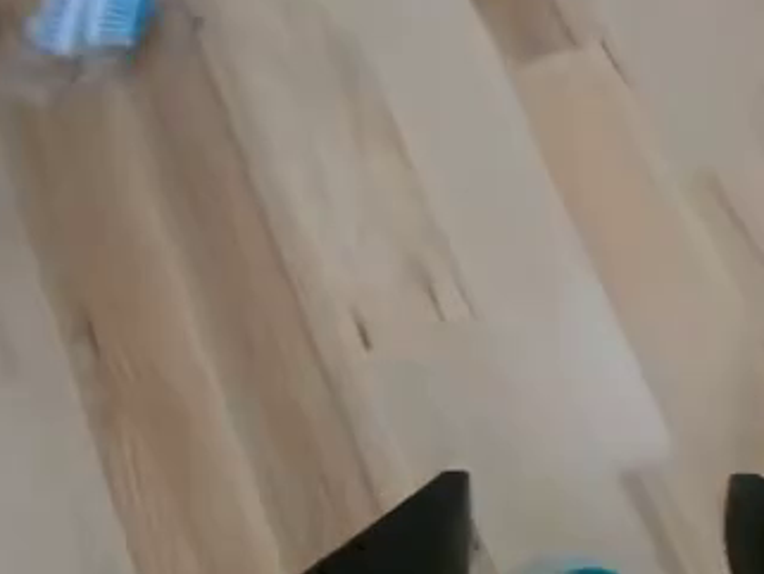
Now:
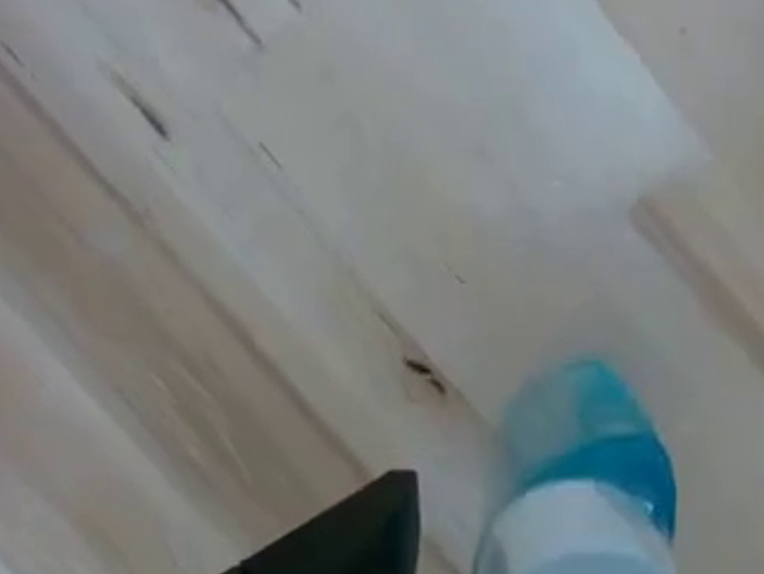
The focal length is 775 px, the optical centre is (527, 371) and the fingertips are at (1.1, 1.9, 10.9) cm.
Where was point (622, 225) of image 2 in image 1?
[613, 483]
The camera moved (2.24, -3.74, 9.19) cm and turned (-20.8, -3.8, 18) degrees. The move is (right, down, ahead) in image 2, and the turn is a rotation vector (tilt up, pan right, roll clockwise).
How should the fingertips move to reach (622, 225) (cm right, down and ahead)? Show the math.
Same point in image 1: (613, 483)
Lens distortion: small
Corrected for the turn = (613, 483) rotated by (20.8, 3.8, -18) degrees = (654, 160)
Parallax in y = 160 − 225 = -65 px
Pixels from centre = 160 − 371 = -211 px
Depth = (focal length × move down − pixels from centre × move ahead) ÷ parallax = (775 × (-3.74) − (-211) × 9.19) ÷ (-65) = (-2898.5 − (-1939.09)) ÷ (-65) = -959.41 ÷ (-65) = 14.8 cm
Right of the camera = (x − centre x) × depth ÷ focal length = (622 − 527) × 14.8 ÷ 775 = 1.8 cm
Down from the camera = (y − centre y) × depth ÷ focal length = (225 − 371) × 14.8 ÷ 775 = -2.8 cm
From the fingertips = (right, down, depth) − fingertips = (1.8, -2.8, 14.8) − (1.1, 1.9, 10.9) = (0.7, -4.7, 3.9) cm
Between the fingers? no
